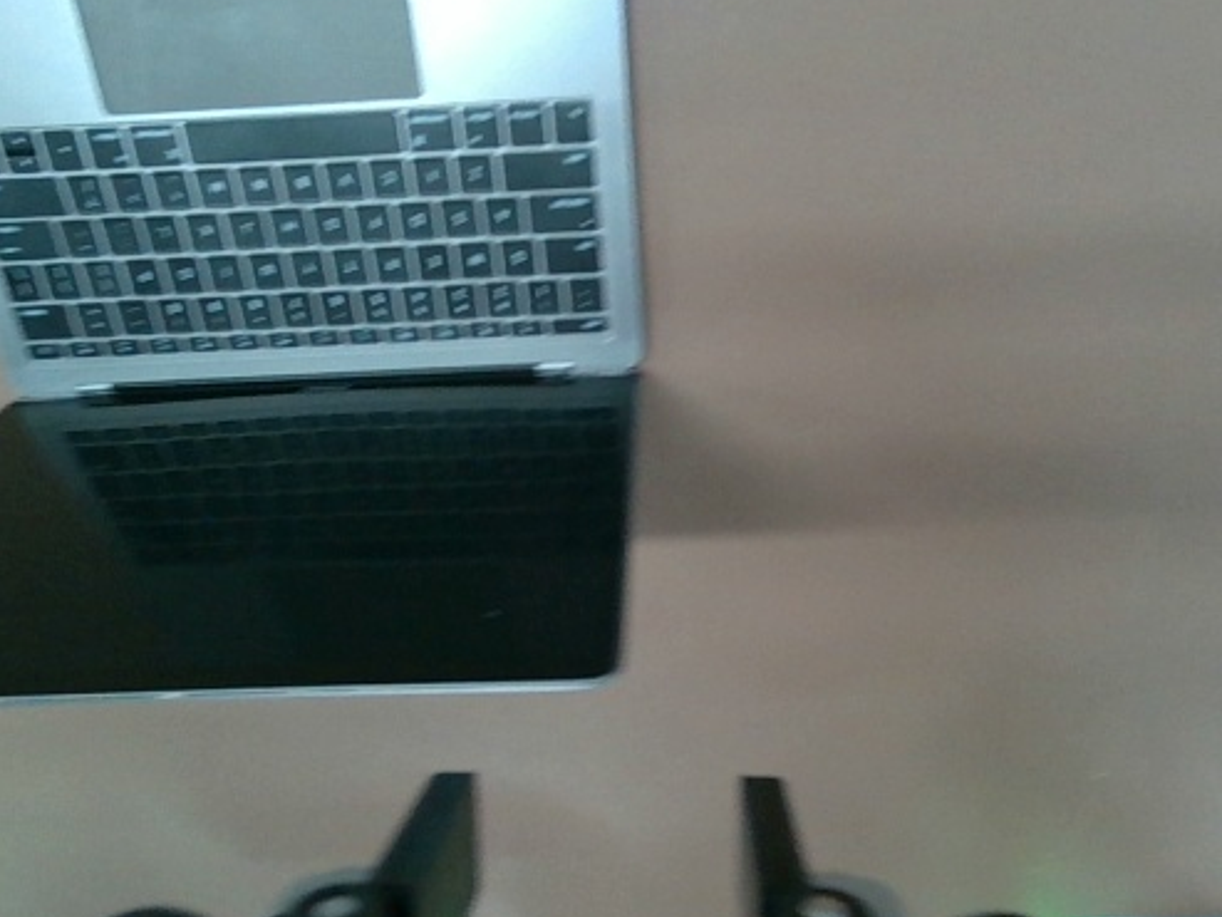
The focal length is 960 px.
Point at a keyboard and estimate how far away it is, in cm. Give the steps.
Position in the image: (330, 229)
Edge pixels: (275, 117), (287, 347)
Size in the image = √((287 - 275)² + (347 - 117)²) = 230 px
Real size ≈ 10.1 cm
Depth = focal length · real size / size in the image = 960 · 10.1 / 230 = 42.2 cm
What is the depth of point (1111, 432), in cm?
47.1
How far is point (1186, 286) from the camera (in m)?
0.440
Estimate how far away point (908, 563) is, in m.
0.502
